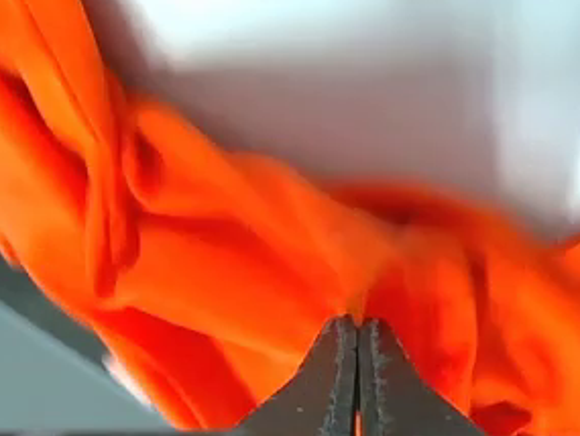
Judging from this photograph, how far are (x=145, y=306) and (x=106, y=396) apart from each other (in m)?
0.25

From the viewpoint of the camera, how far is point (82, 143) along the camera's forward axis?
0.27m

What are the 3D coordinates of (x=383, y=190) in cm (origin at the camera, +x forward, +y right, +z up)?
(23.9, 2.8, 0.8)

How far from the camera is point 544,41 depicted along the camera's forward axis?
18.0 centimetres

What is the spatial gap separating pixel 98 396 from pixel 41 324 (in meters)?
0.06

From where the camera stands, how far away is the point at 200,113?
0.910 feet

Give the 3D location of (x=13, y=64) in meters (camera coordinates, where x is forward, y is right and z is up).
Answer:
(0.267, -0.090, 0.050)

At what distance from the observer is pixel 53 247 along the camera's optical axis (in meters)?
0.30

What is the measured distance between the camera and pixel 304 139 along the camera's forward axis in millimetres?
254

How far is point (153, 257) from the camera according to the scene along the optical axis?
10.71 inches

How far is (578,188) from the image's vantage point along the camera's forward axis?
200 mm

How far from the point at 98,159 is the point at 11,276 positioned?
0.802ft

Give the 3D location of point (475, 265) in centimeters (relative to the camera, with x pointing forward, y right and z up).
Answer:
(22.1, 5.2, -1.3)

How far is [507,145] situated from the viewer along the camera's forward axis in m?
0.20

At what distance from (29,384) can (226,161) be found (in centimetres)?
38.4

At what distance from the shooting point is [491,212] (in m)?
0.22
